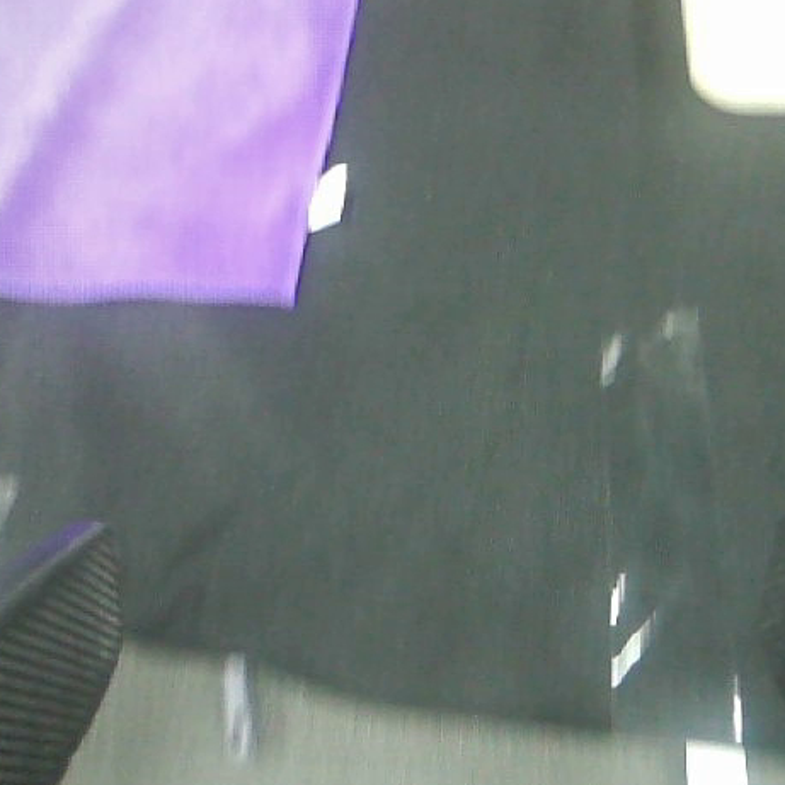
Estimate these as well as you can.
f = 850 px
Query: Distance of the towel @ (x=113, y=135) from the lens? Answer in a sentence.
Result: Measured from the camera, the towel @ (x=113, y=135) is 474 mm away.
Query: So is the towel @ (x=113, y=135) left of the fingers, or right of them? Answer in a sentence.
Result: In the photo, the towel @ (x=113, y=135) is found to the left of the gripper.
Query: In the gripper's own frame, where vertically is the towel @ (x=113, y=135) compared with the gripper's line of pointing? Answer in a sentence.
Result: In the end effector frame, the vertical misalignment between the approach axis and the towel @ (x=113, y=135) is 19 mm up.
